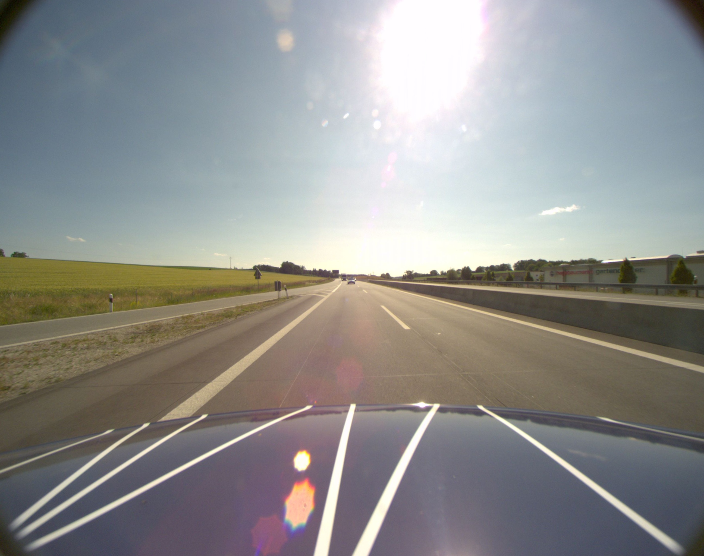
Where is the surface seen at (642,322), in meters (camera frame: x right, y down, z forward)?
(6.31, 0.92, 5.39)

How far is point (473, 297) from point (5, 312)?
2598cm

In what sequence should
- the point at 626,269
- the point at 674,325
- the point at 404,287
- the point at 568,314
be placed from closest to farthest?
the point at 674,325 → the point at 568,314 → the point at 404,287 → the point at 626,269

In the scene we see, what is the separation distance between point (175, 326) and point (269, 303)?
7.11 metres

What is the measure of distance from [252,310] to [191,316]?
107 inches

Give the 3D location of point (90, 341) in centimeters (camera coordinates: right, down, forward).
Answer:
(-749, 174, 703)

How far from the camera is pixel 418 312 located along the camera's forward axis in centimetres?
1118

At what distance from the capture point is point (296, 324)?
904 cm

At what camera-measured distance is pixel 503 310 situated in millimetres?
10162

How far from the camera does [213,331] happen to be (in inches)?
323

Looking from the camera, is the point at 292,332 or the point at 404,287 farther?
the point at 404,287

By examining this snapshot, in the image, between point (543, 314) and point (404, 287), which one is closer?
point (543, 314)

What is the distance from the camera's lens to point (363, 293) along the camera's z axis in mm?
25212

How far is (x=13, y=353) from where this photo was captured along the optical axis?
5.87m

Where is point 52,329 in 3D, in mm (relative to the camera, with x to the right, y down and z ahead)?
(-11166, 1798, 9162)

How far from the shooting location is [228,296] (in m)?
25.3

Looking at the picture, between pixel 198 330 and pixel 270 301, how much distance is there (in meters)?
10.0

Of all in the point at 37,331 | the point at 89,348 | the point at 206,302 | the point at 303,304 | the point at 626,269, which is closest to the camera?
the point at 89,348

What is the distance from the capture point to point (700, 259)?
43623mm

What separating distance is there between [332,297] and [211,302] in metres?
9.36

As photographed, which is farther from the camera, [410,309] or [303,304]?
[303,304]

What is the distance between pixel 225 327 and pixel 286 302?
8.70 meters

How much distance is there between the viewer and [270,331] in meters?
8.10
